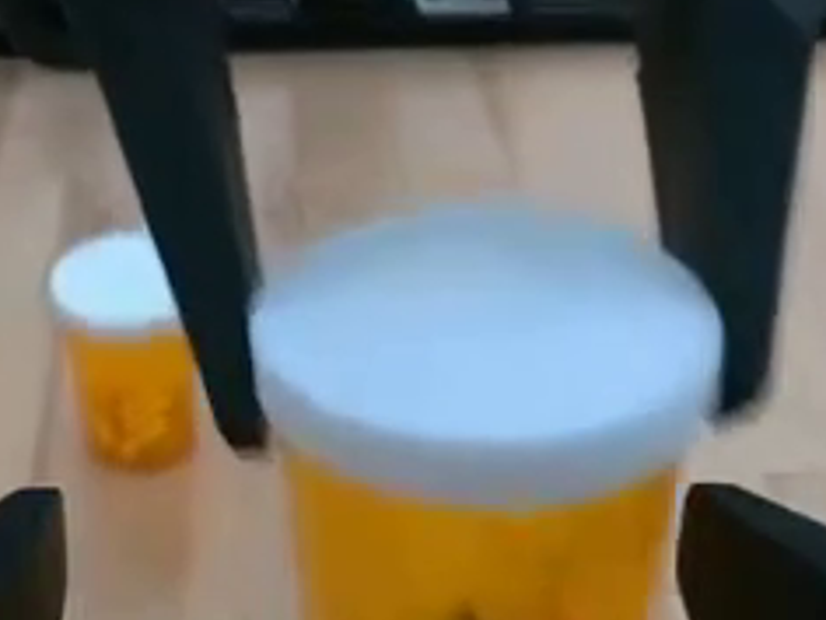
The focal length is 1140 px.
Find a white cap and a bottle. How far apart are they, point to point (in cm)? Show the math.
White cap: at (488, 345), depth ≈ 10.4 cm
Bottle: at (379, 523), depth ≈ 10.5 cm
Offset across the image ≈ 1.9 cm
Depth offset = 10.5 - 10.4 = 0.1 cm
Distance = sqrt(offset across the image^2 + depth offset^2) = sqrt(1.9^2 + 0.1^2) = 1.9 cm
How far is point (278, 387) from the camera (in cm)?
10.5
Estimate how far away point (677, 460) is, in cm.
10.1
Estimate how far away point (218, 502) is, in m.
0.36
